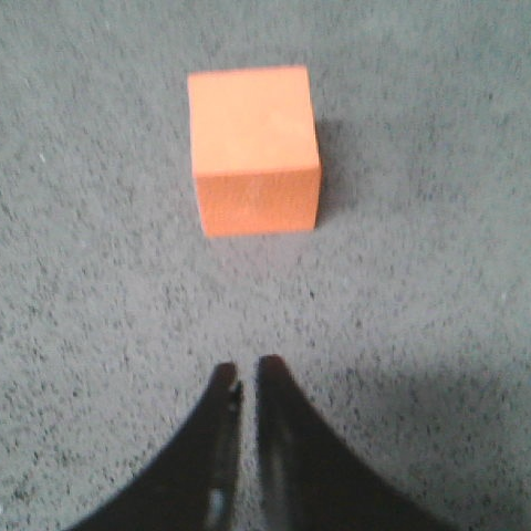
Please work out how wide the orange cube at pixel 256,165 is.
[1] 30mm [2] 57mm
[2] 57mm
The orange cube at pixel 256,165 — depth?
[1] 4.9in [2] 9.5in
[2] 9.5in
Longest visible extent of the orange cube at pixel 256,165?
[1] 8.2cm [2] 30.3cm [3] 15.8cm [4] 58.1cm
[1] 8.2cm
